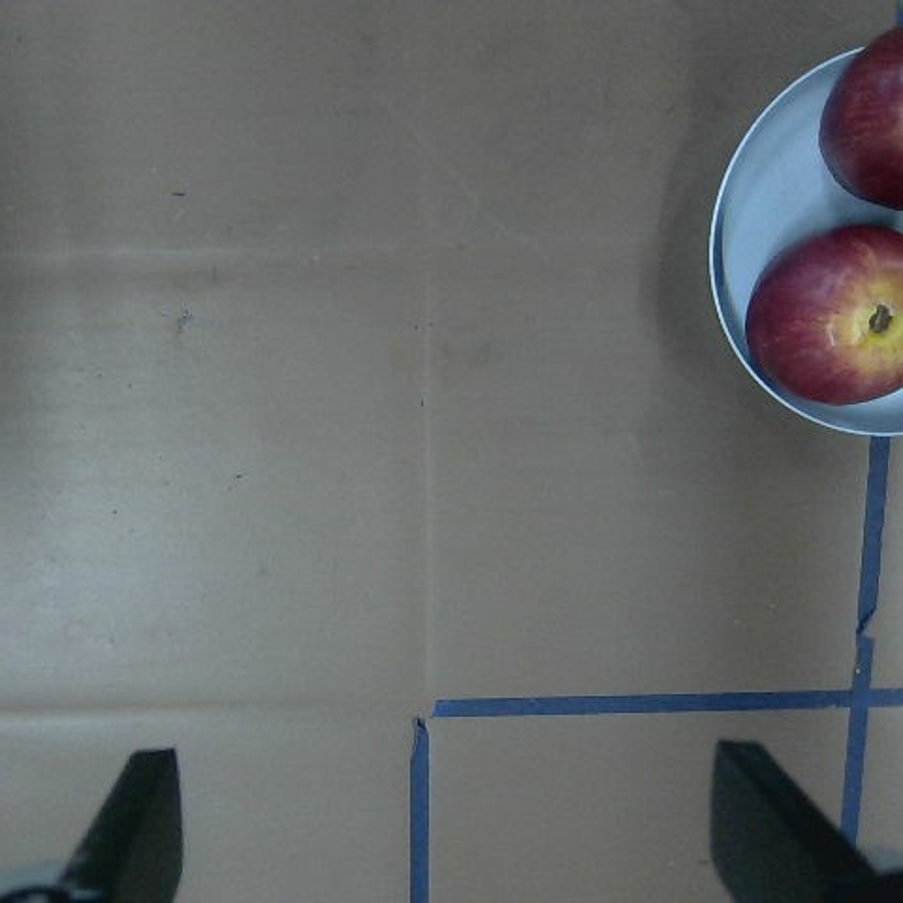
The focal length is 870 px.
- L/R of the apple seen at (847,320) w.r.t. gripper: right
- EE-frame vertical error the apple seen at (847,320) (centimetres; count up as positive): +9
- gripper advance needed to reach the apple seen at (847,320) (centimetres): 22
